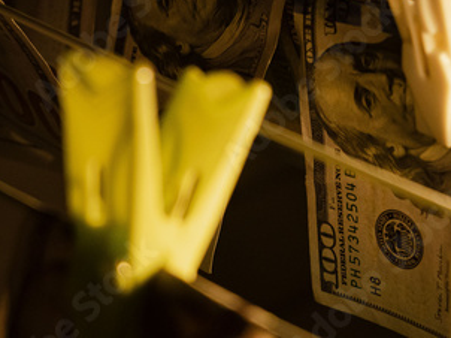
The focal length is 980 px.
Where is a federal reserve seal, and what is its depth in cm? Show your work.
Location: (399, 240)
Edge pixels: (384, 211), (414, 266)
Size in pixels = √((414 − 384)² + (266 − 211)²) = 63 px
Real size ≈ 1.9 cm
Distance from the camera = focal length × real size / size in pixels = 980 × 1.9 / 63 = 29.6 cm
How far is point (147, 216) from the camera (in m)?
0.225
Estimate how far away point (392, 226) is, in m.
0.298
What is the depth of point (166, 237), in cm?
22.8
